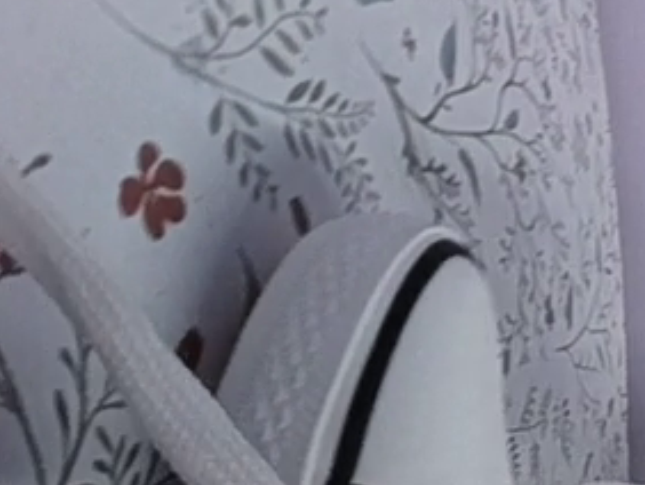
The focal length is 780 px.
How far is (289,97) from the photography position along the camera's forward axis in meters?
0.17

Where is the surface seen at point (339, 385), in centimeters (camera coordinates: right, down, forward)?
(0.3, 2.2, 11.8)

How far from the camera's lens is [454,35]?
0.28 meters

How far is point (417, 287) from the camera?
136mm

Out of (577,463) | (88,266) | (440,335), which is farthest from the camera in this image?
(577,463)

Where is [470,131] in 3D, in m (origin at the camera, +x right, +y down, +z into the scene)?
(0.055, -0.041, 0.284)

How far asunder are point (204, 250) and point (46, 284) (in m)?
0.04

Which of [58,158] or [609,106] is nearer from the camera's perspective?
[58,158]

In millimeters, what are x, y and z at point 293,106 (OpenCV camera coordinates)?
(-7, -31, 176)

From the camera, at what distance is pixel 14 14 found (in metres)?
0.11

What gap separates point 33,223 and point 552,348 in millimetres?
313

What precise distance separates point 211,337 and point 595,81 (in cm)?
51.1

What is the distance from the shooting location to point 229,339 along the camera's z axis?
0.15 metres

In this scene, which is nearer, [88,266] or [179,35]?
[88,266]

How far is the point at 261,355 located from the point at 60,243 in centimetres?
3.7

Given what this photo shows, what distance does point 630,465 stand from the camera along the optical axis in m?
0.61

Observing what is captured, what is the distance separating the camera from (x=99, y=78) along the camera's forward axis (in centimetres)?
12.3

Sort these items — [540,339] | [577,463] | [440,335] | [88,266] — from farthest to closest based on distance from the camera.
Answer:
[577,463] → [540,339] → [440,335] → [88,266]

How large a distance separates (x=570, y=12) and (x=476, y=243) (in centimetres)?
30.7

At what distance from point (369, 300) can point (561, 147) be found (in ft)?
1.10

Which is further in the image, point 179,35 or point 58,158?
point 179,35

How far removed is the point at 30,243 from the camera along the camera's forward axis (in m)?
0.10

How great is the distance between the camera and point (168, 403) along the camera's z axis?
0.364 ft
